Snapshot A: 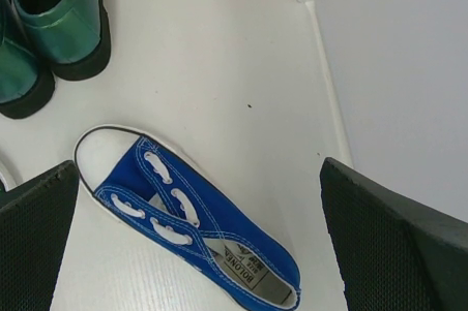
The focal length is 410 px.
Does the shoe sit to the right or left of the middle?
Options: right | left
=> left
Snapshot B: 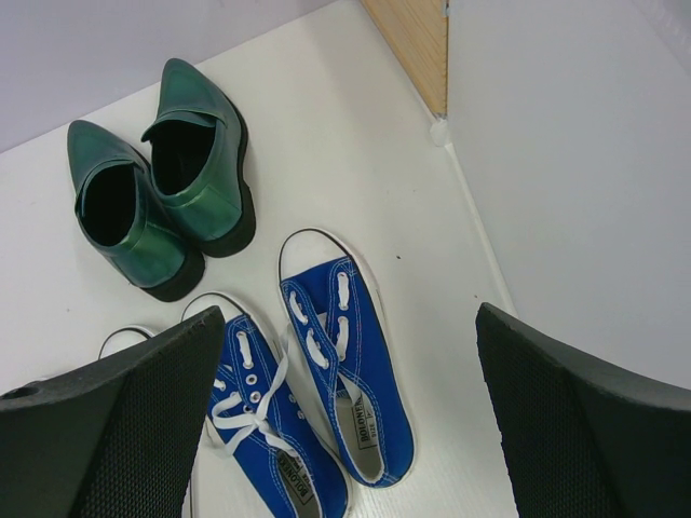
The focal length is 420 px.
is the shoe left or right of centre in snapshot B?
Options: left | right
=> left
